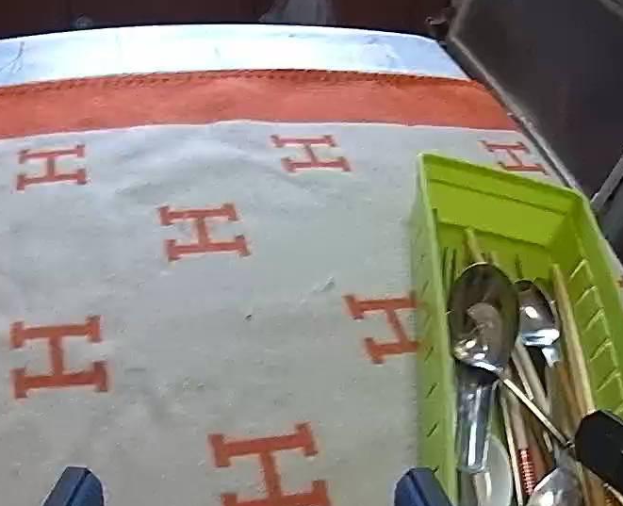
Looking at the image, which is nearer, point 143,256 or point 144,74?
point 143,256

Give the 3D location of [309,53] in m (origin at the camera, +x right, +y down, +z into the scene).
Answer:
(0.001, -0.187, 0.520)

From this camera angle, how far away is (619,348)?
0.28 m

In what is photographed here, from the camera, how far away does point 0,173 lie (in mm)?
338

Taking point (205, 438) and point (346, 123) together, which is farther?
point (346, 123)

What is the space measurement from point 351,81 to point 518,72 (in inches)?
24.39

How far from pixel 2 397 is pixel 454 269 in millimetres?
259

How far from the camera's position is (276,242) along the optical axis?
33.4 cm

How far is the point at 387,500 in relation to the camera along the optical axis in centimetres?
23.8

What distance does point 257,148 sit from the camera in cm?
39.3

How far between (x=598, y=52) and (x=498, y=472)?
0.76 m

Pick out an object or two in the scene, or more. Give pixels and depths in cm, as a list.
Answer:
- grey cabinet [568, 57]: 84.2 cm

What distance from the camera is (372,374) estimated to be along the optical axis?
28.3cm

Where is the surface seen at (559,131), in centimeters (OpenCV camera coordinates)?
(40.5, -20.4, 87.4)

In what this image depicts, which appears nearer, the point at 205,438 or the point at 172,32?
the point at 205,438

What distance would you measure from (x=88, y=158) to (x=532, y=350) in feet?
0.97

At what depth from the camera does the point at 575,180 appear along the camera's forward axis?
843 millimetres

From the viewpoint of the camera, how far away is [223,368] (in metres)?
0.27
